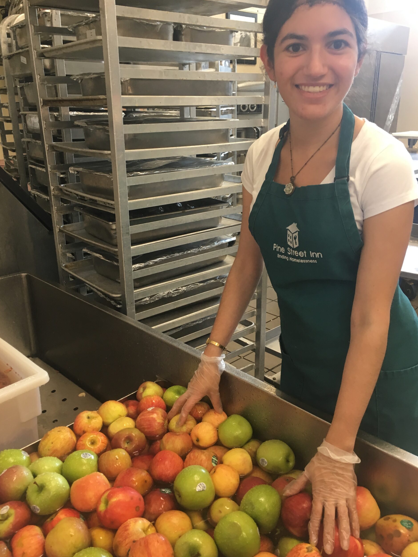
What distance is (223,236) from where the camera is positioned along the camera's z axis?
6.70 feet

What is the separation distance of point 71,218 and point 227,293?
3.78 feet

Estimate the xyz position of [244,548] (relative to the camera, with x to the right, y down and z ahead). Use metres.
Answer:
(0.07, 0.56, 0.92)

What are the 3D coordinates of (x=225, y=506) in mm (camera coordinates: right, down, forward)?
(39, 531, 1032)

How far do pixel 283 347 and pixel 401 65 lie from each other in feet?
11.3

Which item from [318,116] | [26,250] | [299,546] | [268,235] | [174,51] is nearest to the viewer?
[299,546]

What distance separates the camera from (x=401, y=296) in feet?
4.22

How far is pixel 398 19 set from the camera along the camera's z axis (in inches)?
199

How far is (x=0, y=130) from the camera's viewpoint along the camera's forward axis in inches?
127

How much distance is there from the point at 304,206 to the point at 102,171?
0.87 m

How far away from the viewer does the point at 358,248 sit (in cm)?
108

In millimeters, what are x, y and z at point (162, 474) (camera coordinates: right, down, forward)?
(-116, 495, 1117)

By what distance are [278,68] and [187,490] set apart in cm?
102

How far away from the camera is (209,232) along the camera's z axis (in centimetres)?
192

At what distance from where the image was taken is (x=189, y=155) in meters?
1.95

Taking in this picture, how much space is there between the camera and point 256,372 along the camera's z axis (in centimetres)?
229

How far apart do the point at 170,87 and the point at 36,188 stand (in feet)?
4.85

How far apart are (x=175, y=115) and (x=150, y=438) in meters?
1.32

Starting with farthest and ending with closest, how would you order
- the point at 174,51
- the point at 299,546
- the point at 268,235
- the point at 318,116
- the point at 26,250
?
the point at 26,250 > the point at 174,51 > the point at 268,235 > the point at 318,116 > the point at 299,546

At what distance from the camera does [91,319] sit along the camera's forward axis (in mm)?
1781

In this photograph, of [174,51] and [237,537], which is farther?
[174,51]

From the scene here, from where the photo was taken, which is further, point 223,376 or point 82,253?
point 82,253

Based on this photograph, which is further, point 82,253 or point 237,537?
point 82,253
